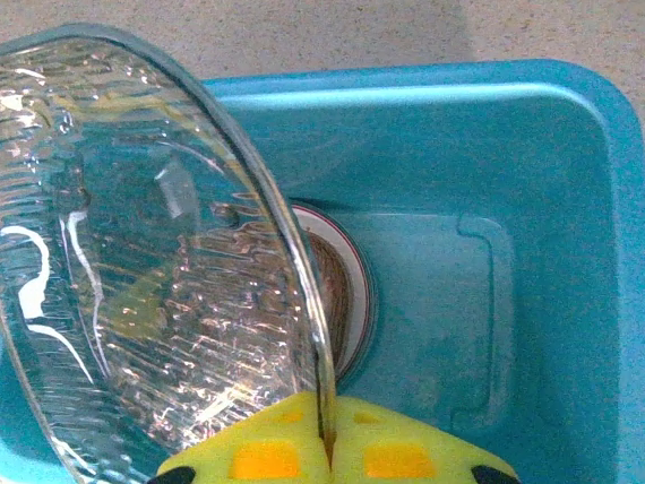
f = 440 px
From the camera's point of view, which is nearer: the surface at column 97, row 107 or the surface at column 19, row 420? -> surface at column 97, row 107
Estimate the distance that separates the surface at column 203, row 349 and the surface at column 19, row 420. (Unit: cm) -> 18.3
depth check: the surface at column 550, row 242 beyond the surface at column 626, row 323? (yes/no) -> Yes.
depth of the surface at column 203, row 349
(Unit: cm) -> 14.2
